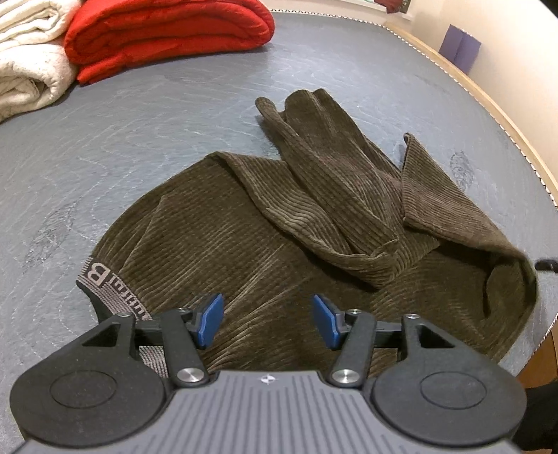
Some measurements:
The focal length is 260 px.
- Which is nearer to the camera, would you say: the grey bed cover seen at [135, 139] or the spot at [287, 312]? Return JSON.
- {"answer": "spot at [287, 312]"}
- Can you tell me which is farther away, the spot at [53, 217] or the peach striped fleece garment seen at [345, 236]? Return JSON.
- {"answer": null}
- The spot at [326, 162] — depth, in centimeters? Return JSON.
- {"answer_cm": 39.6}
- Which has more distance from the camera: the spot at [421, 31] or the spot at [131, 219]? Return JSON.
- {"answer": "spot at [421, 31]"}
